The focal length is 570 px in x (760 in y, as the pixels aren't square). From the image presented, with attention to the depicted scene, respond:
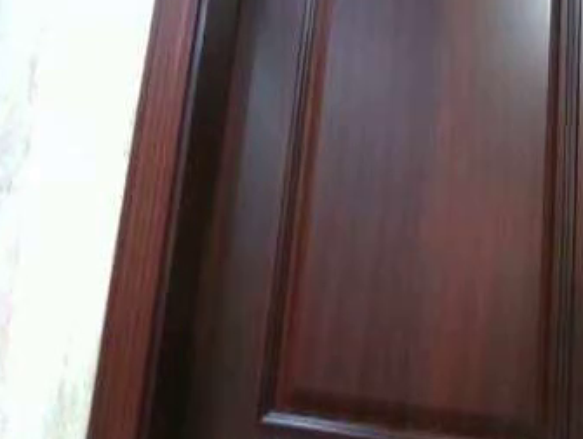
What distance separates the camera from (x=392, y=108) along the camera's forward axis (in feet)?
2.951

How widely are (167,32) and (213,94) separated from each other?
0.303ft

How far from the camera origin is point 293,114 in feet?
3.072

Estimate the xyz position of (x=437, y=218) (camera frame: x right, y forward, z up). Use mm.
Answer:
(222, 842, 1)

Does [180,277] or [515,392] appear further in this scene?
[180,277]

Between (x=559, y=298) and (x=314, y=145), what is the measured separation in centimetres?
41.5

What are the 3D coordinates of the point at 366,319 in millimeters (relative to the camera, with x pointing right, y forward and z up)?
(112, 834, -112)

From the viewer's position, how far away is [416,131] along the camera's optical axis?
88.1 cm

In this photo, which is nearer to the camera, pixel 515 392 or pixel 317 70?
pixel 515 392

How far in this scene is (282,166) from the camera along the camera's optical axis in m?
0.919

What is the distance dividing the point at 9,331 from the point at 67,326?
85 mm

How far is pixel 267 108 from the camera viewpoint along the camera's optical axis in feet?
3.109

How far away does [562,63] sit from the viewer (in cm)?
84.8

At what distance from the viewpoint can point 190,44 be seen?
86.6 centimetres

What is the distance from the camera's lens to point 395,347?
2.672 ft

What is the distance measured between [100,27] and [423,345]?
0.615 meters

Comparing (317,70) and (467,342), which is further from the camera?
(317,70)

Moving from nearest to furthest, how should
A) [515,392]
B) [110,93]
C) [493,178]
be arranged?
[515,392]
[493,178]
[110,93]

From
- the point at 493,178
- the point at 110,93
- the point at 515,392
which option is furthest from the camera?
the point at 110,93

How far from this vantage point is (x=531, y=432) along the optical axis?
29.10 inches

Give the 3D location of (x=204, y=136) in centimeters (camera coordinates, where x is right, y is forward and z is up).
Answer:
(-12.7, 89.6, 9.2)

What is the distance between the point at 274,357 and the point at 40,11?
54.8 centimetres

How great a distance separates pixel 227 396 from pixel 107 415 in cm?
16.7
